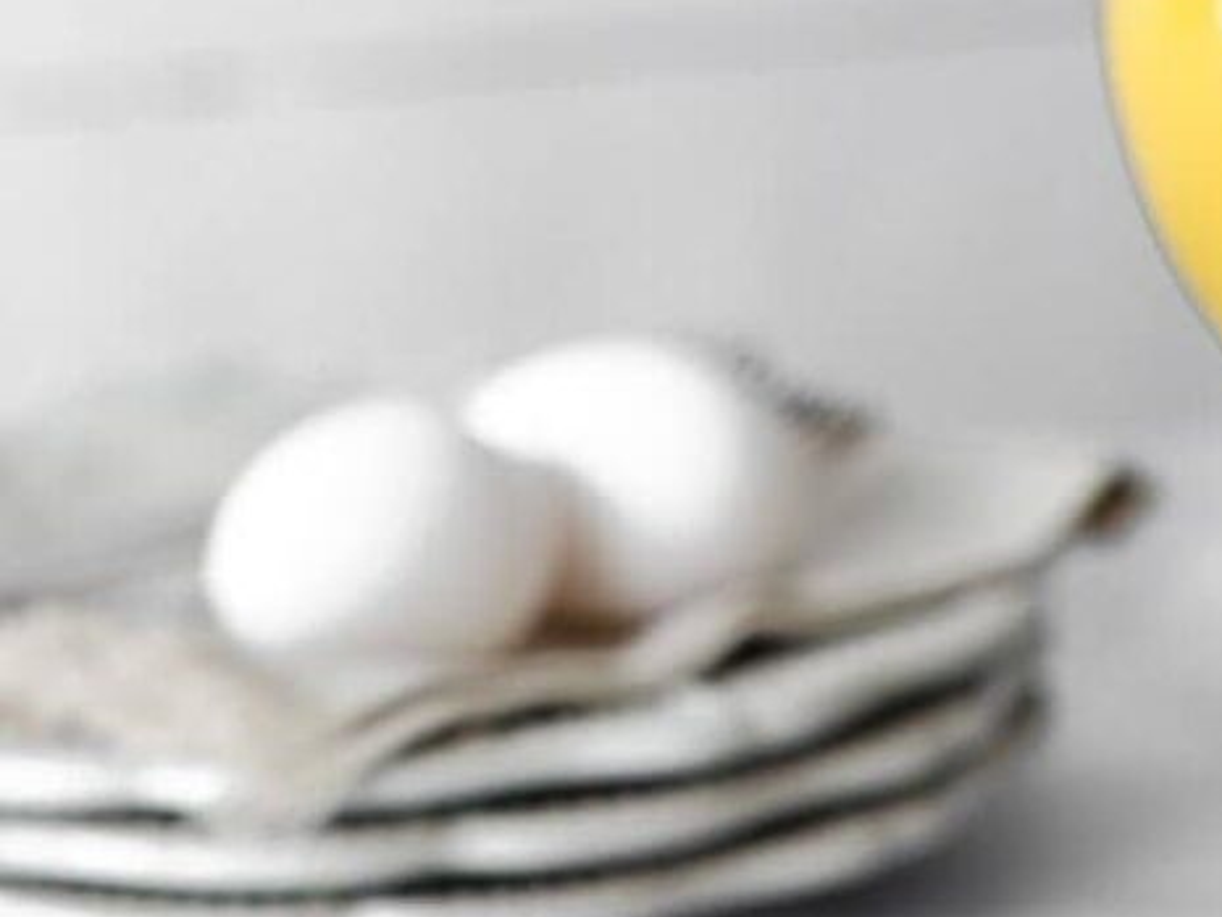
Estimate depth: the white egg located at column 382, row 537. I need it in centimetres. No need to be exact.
86 centimetres

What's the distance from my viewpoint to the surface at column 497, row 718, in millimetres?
839 millimetres

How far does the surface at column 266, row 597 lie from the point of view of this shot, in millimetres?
875 millimetres

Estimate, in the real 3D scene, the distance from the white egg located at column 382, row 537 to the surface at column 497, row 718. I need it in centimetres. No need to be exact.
5 centimetres

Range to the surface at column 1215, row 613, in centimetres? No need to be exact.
107 centimetres

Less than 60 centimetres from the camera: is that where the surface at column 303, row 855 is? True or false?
False

